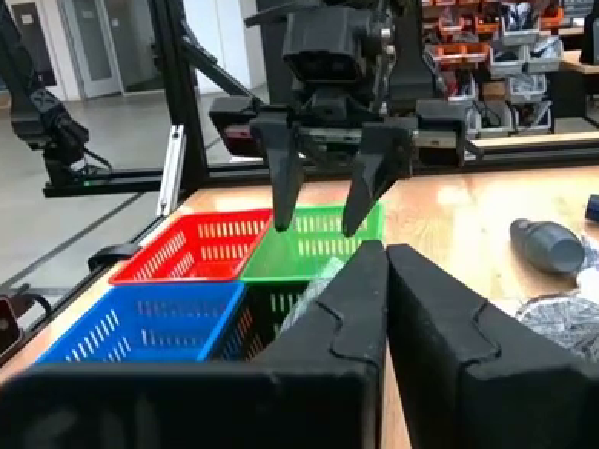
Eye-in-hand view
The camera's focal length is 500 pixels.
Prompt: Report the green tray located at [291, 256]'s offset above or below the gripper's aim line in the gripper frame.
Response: Down 0.204 m

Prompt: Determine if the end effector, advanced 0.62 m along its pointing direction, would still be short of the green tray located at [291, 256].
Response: No

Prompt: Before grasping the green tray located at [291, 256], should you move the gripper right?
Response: No

